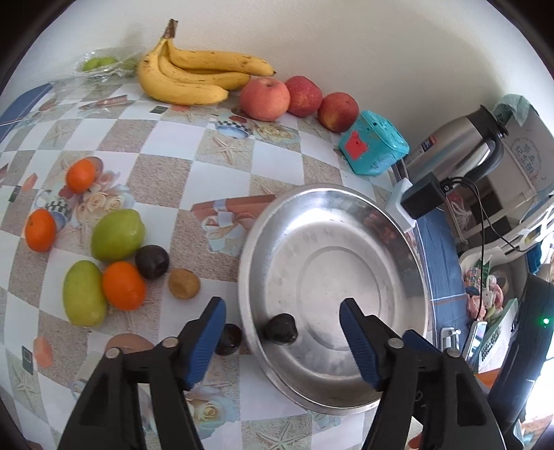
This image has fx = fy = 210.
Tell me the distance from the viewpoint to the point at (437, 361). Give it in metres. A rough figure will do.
0.07
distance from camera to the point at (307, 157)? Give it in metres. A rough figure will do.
0.28
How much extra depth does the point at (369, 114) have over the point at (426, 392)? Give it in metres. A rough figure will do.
0.19
